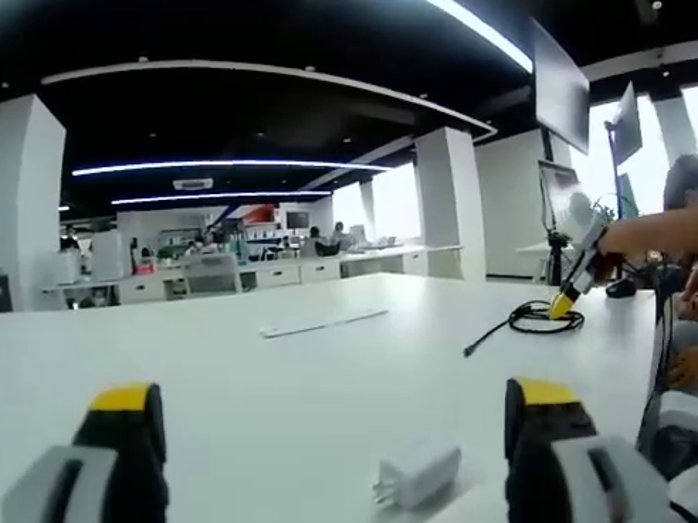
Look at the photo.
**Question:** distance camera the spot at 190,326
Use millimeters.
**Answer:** About 622 mm.

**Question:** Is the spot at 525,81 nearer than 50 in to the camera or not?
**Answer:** No.

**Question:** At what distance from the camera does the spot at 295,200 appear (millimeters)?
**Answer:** About 6400 mm.

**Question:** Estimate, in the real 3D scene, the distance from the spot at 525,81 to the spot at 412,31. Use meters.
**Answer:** About 1.95 m.

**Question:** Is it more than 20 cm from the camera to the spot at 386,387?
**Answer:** Yes.

